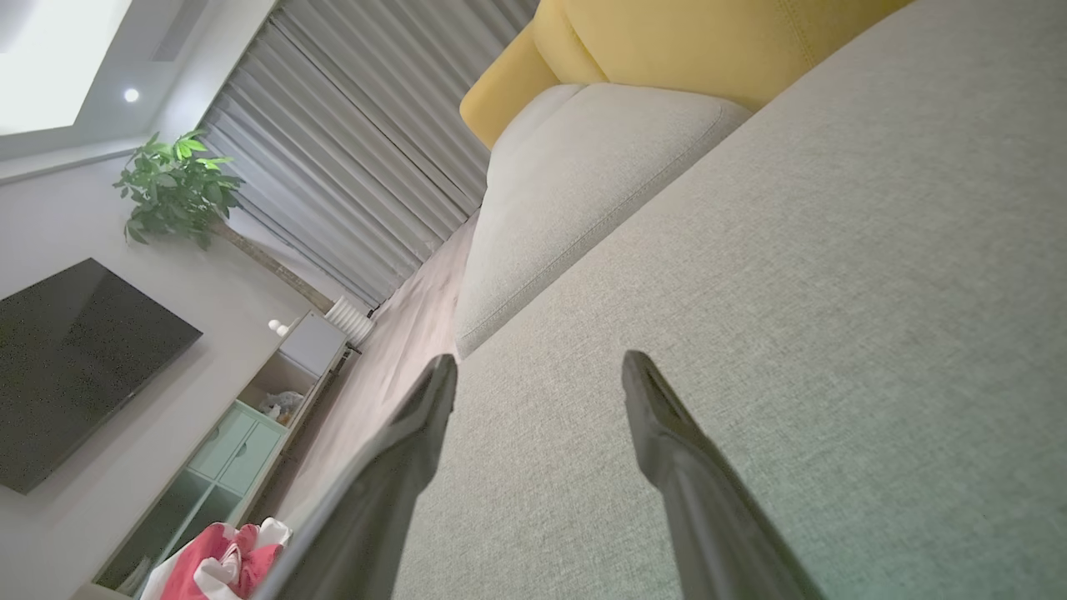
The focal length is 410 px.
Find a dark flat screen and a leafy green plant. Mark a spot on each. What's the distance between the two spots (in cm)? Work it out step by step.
Dark flat screen: at (76, 367), depth ≈ 186.8 cm
Leafy green plant: at (174, 187), depth ≈ 257.3 cm
Difference in the image plane ≈ 111.4 cm
Depth difference = 257.3 - 186.8 = 70.5 cm
Distance = √(difference in the image plane² + depth difference²) = √(111.4² + 70.5²) = 131.8 cm
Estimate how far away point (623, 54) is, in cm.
100.7
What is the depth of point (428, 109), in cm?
325.5
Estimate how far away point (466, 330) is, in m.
0.674
